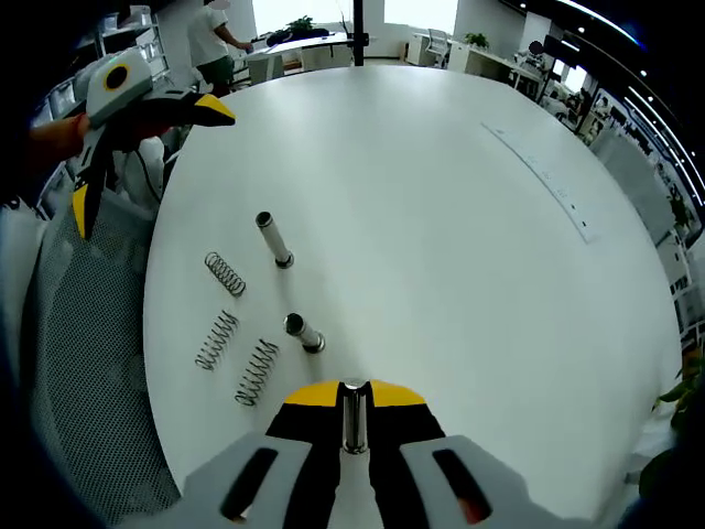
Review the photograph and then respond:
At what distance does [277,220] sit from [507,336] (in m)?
0.240

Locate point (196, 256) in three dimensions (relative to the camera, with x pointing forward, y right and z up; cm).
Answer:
(20.0, -16.6, 1.8)

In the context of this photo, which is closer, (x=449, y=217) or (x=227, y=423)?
(x=227, y=423)

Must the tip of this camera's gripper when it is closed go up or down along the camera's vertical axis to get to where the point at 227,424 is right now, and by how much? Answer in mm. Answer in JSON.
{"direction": "down", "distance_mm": 57}

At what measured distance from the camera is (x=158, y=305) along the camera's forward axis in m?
0.175

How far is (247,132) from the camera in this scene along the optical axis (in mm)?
310

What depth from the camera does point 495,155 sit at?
282 millimetres

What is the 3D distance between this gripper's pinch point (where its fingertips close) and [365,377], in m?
0.032

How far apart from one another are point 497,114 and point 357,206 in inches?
18.88

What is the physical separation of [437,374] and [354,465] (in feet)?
0.304

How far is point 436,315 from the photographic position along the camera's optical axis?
0.574 feet

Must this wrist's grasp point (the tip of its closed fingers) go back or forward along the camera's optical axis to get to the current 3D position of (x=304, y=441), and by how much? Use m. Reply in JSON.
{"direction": "back", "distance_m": 0.067}

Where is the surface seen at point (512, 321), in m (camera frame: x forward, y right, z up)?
(0.170, 0.139, -0.043)

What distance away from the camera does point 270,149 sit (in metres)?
0.279

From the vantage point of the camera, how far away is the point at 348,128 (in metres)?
0.299

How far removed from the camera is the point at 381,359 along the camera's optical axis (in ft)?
0.527

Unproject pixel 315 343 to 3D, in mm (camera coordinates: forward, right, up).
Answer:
(155, -28, -48)

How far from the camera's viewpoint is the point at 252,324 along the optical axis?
171 millimetres

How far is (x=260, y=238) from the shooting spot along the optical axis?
0.683ft

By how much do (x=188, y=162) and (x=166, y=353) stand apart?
0.311 meters

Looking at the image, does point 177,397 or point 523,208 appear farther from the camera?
point 523,208

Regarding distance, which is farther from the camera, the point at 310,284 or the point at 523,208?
the point at 523,208

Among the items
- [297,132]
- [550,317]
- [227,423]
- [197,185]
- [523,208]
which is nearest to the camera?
[227,423]

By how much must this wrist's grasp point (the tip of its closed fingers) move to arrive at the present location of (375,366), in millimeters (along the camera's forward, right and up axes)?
(33, 9, -5)

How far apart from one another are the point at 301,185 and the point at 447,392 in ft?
0.803

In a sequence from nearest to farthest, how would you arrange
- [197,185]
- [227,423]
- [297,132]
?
[227,423] < [197,185] < [297,132]

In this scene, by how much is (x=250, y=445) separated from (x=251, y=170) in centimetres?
29.7
